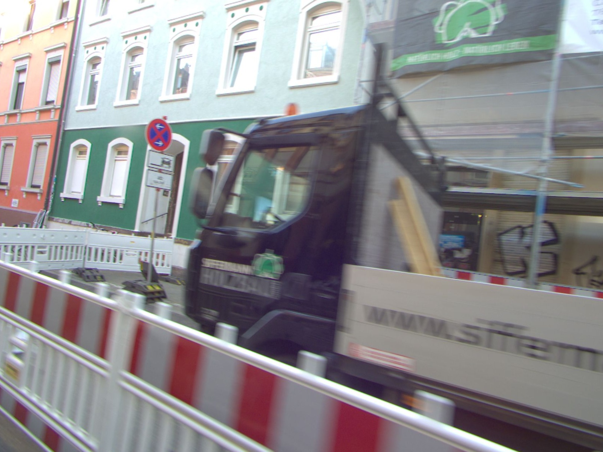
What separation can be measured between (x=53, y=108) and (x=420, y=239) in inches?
650

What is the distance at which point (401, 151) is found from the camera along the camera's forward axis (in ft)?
8.84

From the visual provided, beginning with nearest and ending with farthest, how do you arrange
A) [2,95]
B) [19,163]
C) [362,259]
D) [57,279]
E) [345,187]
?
[362,259], [345,187], [57,279], [19,163], [2,95]

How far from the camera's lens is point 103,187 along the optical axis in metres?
12.4

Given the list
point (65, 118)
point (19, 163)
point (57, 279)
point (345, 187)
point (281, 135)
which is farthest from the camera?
point (19, 163)

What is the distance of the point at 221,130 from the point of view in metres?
2.89

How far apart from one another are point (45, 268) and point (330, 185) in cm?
841

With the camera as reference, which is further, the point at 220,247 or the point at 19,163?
the point at 19,163

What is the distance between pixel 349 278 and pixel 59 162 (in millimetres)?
15281

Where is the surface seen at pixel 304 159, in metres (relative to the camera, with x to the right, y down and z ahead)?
(0.03, -0.61, 3.57)

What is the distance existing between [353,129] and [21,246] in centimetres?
842

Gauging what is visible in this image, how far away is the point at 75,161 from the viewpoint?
13.7 metres

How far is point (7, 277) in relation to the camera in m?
7.85

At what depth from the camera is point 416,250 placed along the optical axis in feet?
8.37

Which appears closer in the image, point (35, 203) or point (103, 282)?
point (103, 282)

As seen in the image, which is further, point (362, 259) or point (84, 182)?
point (84, 182)

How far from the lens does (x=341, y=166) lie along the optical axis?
8.60 ft

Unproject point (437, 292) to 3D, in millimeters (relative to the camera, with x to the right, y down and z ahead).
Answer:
(722, 341, 1982)

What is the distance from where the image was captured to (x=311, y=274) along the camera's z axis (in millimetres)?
2567

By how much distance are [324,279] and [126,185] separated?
36.4 ft

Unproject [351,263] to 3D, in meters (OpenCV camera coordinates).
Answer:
(0.30, 0.22, 2.25)

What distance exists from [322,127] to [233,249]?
1.14m

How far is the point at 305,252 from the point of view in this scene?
261 cm
